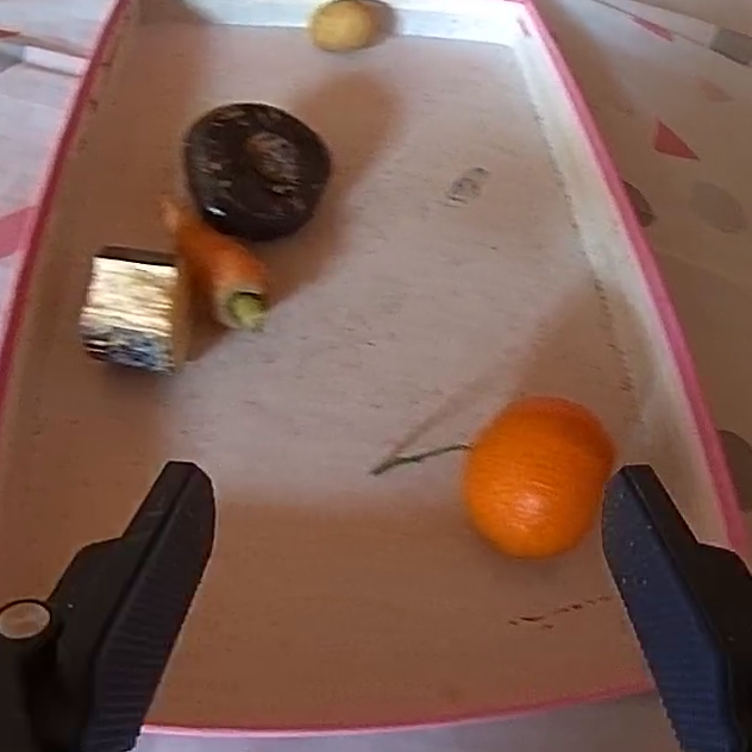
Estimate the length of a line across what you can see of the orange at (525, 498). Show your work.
Actual size ≈ 4.1 cm
Edges: (506, 555), (560, 398)
Size in the image = √((560 − 506)² + (555 − 398)²) = 166 px
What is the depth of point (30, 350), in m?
0.18
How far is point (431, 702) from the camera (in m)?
0.16
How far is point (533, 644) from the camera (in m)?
0.17
